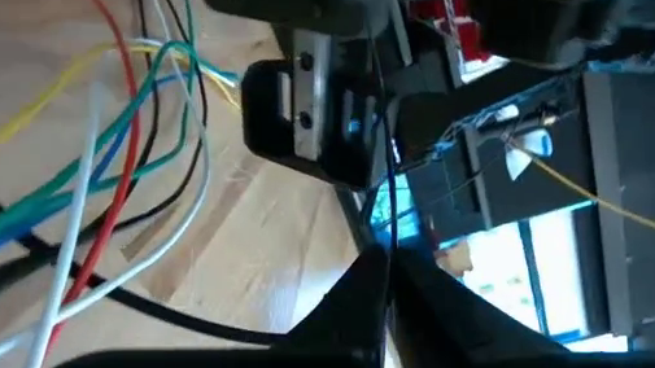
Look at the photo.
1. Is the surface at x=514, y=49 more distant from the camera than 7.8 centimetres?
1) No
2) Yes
2) Yes
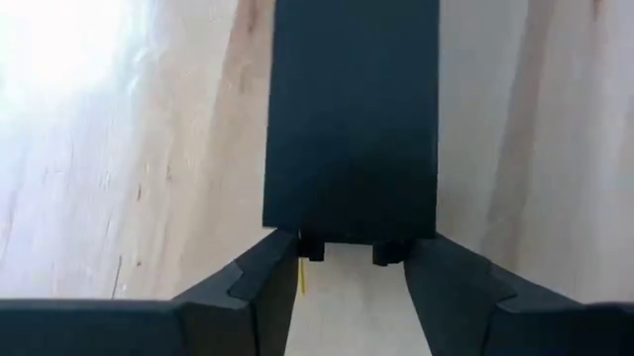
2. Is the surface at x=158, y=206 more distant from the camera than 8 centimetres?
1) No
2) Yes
2) Yes
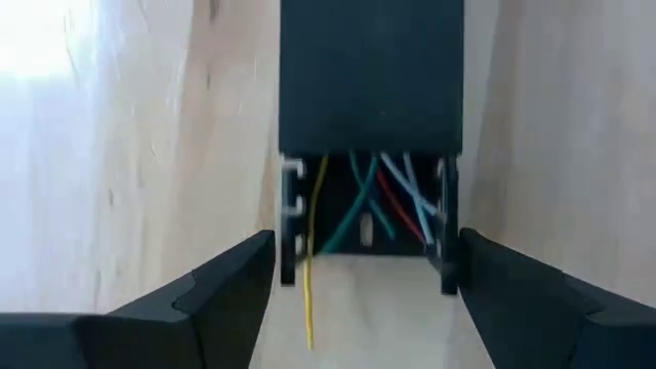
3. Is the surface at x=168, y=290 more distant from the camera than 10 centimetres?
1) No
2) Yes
1) No
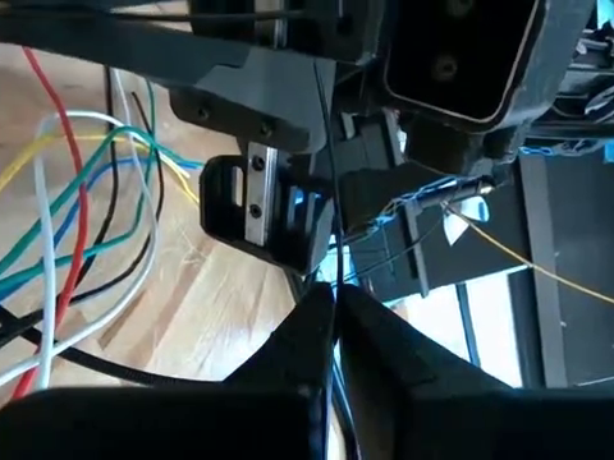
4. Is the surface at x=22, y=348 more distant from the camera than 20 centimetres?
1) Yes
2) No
2) No
